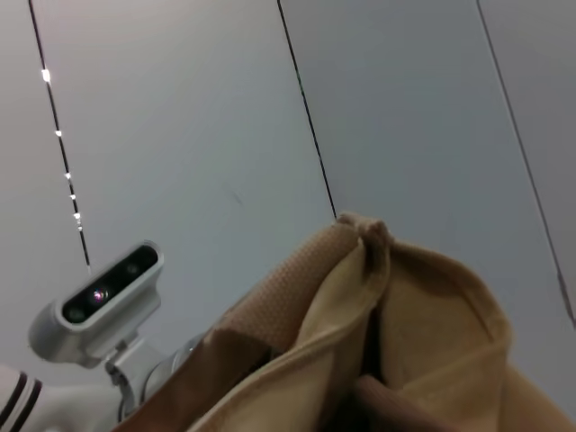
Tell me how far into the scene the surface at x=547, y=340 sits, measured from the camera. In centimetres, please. 60.6
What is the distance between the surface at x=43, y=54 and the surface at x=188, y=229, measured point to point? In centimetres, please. 33.0
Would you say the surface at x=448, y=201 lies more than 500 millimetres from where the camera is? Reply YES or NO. YES
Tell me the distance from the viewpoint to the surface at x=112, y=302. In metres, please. 0.303
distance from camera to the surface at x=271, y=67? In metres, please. 0.940
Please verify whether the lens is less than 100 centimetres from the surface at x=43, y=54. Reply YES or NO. YES
